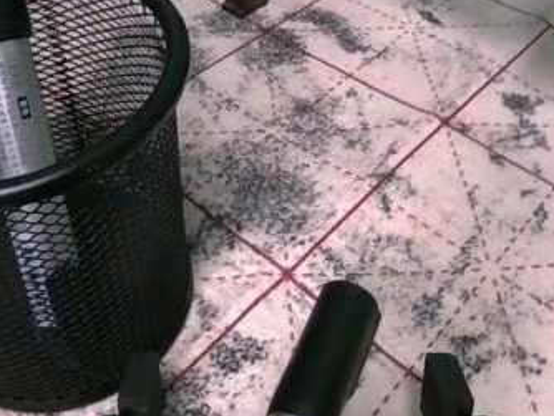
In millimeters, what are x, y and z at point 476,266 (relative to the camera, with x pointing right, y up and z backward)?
(69, -20, -228)

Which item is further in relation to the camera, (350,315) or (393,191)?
(393,191)

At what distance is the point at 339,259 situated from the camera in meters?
0.228

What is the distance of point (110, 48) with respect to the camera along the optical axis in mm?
184

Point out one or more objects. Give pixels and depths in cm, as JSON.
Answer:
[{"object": "pen holder", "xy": [52, 300], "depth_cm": 15.1}, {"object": "marker", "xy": [307, 386], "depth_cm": 18.1}]

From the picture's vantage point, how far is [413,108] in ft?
0.913

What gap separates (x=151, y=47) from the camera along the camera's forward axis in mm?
167

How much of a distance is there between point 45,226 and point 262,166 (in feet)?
0.431

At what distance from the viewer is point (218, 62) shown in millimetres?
294

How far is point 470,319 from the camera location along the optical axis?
0.215 m

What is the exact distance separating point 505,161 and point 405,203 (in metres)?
0.049

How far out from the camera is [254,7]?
0.319m

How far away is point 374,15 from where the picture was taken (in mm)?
321

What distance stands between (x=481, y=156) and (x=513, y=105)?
0.124 ft

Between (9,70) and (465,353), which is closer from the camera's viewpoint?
(9,70)

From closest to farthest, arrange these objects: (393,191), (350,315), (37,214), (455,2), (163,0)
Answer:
(37,214) < (163,0) < (350,315) < (393,191) < (455,2)

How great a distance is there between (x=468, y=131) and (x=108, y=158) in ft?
0.605

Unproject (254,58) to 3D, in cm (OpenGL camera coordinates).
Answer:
(-1.0, 6.9, -29.7)
